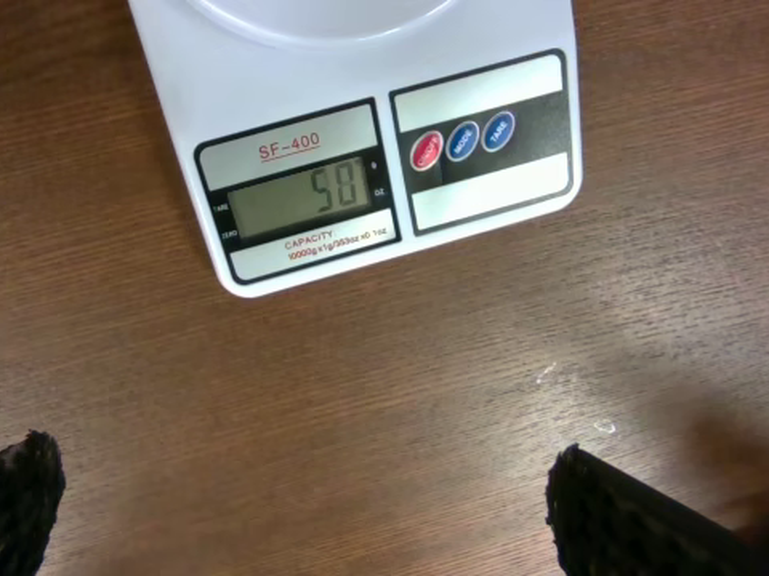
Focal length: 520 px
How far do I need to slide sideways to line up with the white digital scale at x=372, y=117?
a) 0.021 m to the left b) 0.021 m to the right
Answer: b
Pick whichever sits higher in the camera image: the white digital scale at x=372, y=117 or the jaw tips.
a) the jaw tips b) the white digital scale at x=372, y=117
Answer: b
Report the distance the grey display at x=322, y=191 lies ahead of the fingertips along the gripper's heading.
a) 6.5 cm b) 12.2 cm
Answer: b
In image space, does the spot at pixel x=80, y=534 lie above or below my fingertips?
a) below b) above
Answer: a
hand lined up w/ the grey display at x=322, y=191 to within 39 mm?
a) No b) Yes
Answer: b
